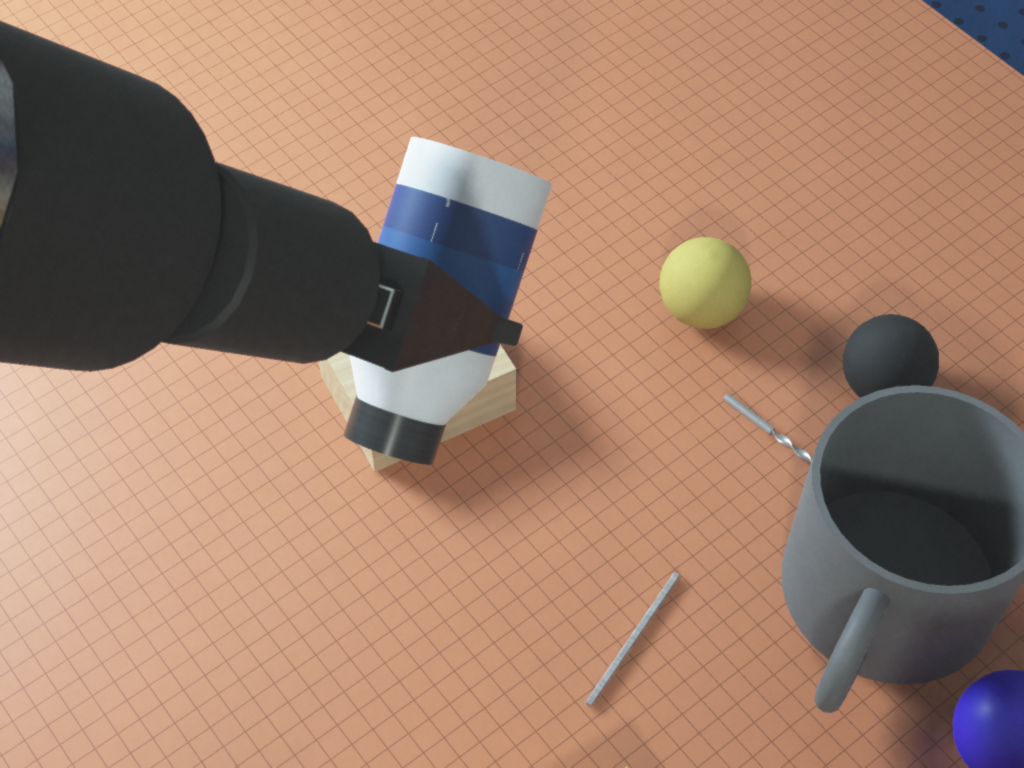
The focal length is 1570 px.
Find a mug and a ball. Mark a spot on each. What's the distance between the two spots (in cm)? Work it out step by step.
Mug: pixel (915, 521), depth ≈ 63.3 cm
Ball: pixel (705, 283), depth ≈ 66.2 cm
Gap across the image ≈ 12.7 cm
Depth gap = 66.2 - 63.3 = 2.9 cm
Straight-line distance = √(gap across the image² + depth gap²) = √(12.7² + 2.9²) = 13.0 cm
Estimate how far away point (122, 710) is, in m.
0.59
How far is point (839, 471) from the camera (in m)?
0.62
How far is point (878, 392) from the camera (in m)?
0.58
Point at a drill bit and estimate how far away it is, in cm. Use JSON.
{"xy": [765, 426], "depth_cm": 65.9}
